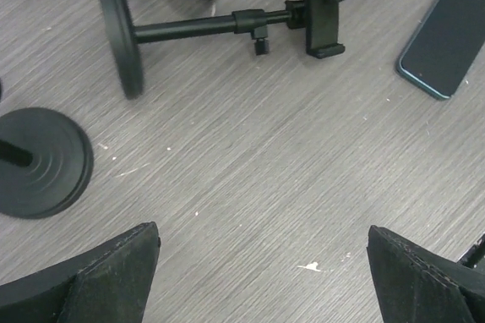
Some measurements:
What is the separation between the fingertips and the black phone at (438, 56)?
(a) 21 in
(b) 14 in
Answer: b
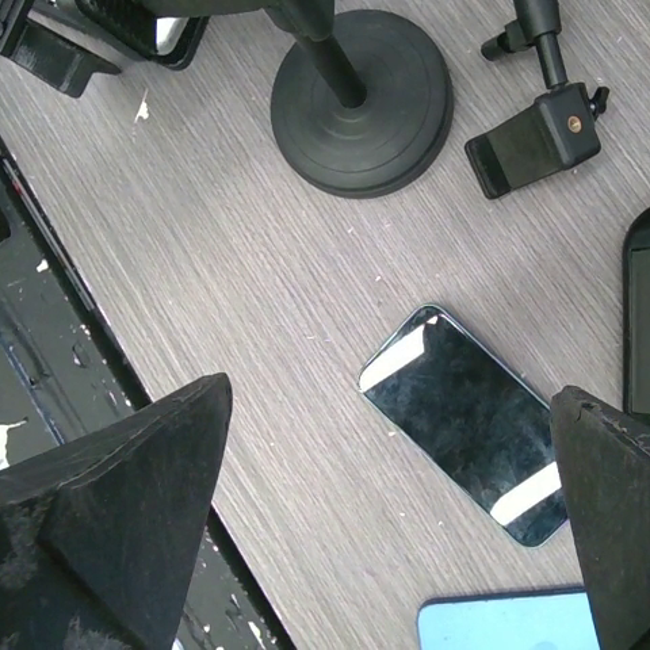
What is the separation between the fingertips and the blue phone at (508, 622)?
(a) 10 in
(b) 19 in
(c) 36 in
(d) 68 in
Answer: a
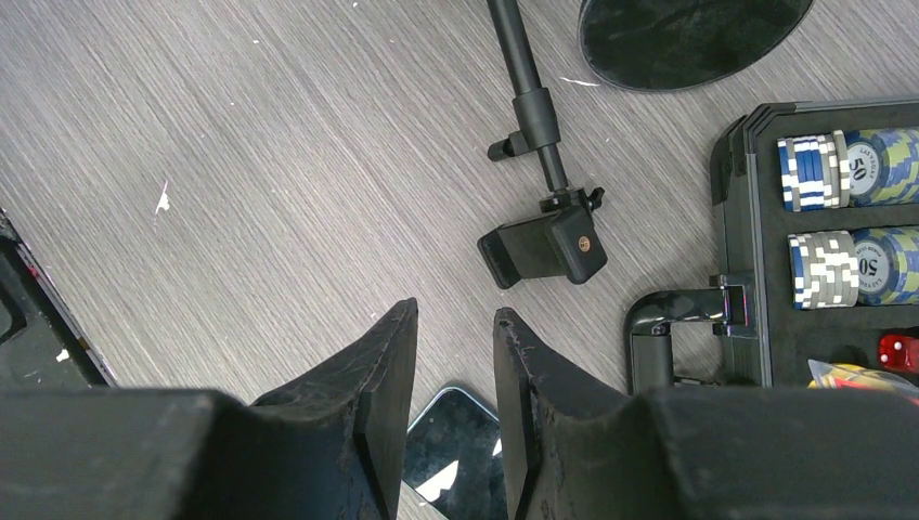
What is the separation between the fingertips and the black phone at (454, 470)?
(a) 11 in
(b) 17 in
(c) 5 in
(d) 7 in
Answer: d
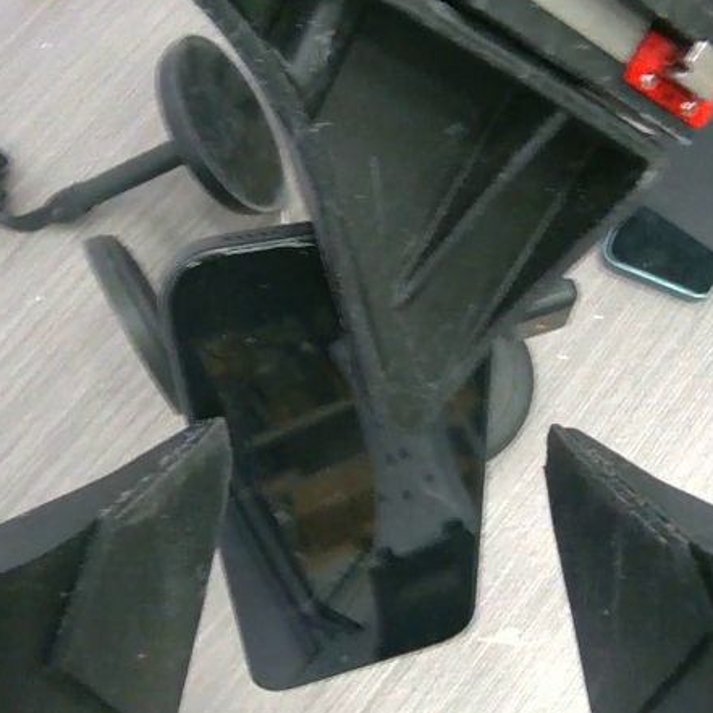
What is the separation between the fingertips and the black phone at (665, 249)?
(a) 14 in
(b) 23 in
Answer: a
